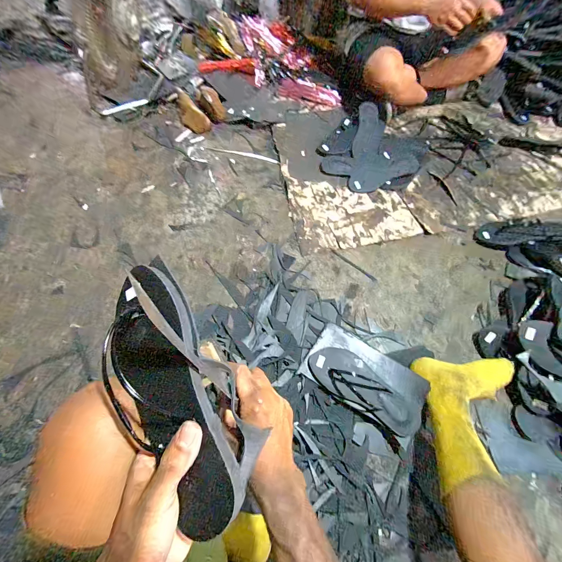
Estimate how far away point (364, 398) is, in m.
0.598
